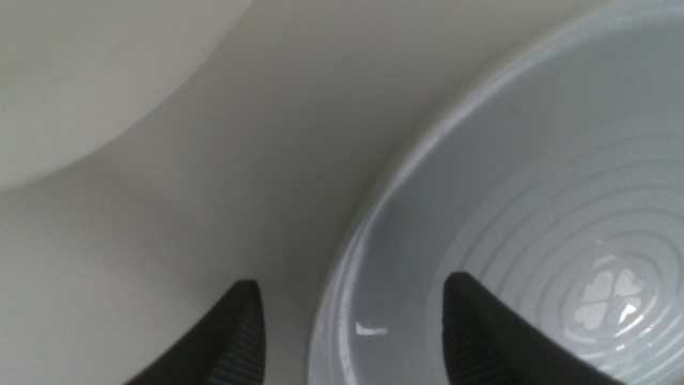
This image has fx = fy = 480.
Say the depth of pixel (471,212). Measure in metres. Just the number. 0.123
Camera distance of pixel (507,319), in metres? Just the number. 0.093
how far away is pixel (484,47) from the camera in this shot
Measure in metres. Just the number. 0.107
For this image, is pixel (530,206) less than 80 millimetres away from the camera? nope
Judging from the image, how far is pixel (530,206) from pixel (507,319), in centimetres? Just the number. 4.3
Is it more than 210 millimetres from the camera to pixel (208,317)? nope
